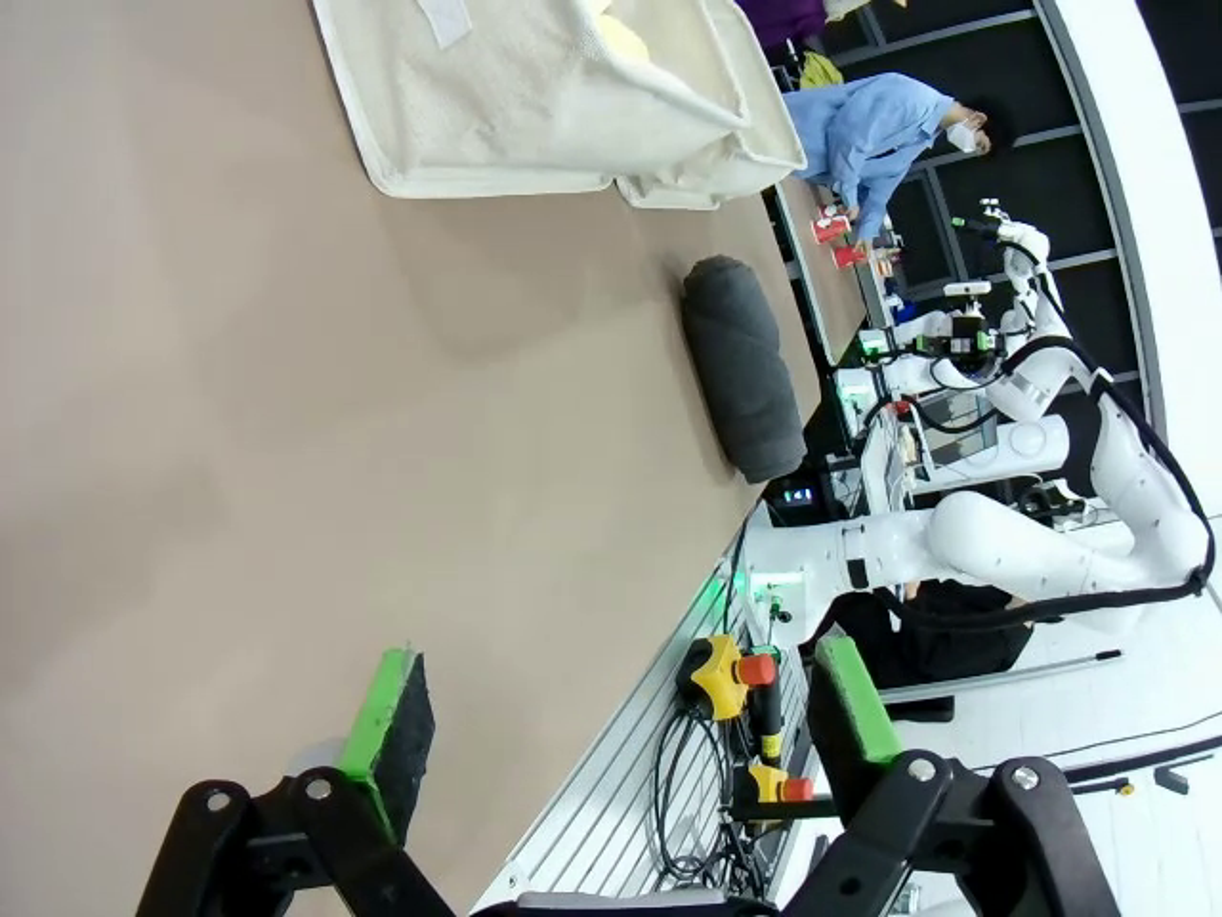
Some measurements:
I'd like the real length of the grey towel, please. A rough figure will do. About 21 centimetres.
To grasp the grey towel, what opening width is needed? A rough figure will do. I'd estimate 8 centimetres.
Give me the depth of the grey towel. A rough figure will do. The grey towel sits about 61 centimetres away.
